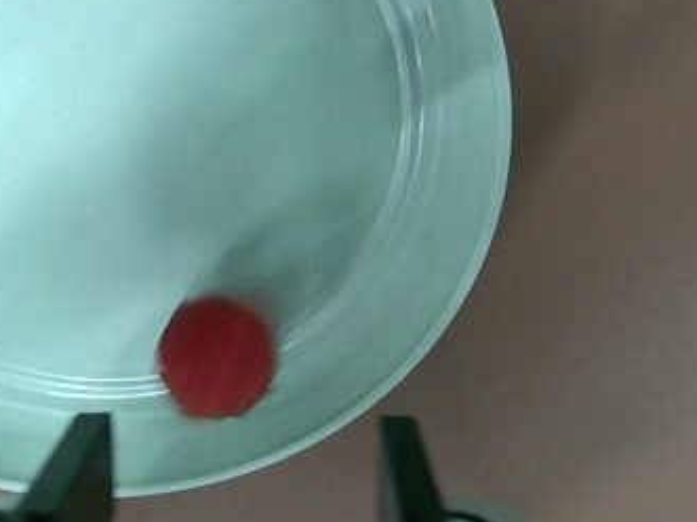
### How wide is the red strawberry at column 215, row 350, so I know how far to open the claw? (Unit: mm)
roughly 30 millimetres

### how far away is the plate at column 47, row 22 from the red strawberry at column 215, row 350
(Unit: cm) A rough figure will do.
About 9 centimetres, straight-line.

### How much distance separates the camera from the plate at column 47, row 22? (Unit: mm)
I'd say 193 millimetres.

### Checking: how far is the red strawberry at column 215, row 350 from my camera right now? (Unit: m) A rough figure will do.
It's 0.21 metres away.

